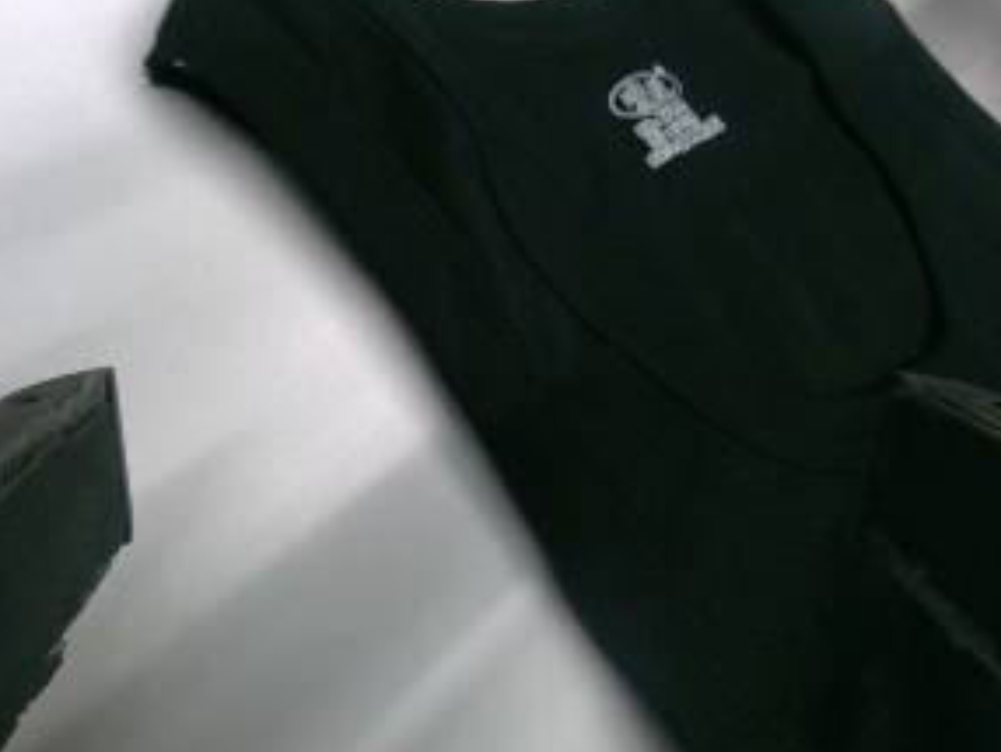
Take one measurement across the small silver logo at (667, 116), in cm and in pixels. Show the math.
Physical span ≈ 2.2 cm
Opposite edges: (638, 75), (690, 149)
Span in pixels = √((690 - 638)² + (149 - 75)²) = 90 px
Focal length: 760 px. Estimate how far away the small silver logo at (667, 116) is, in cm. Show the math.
Depth = focal length · physical span / span in pixels = 760 · 2.2 / 90 = 18.6 cm
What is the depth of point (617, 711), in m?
0.12
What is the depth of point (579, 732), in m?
0.12
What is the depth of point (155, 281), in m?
0.13
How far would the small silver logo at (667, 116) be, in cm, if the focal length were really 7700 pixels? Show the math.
Depth = focal length · physical span / span in pixels = 7700 · 2.2 / 90 = 188.2 cm
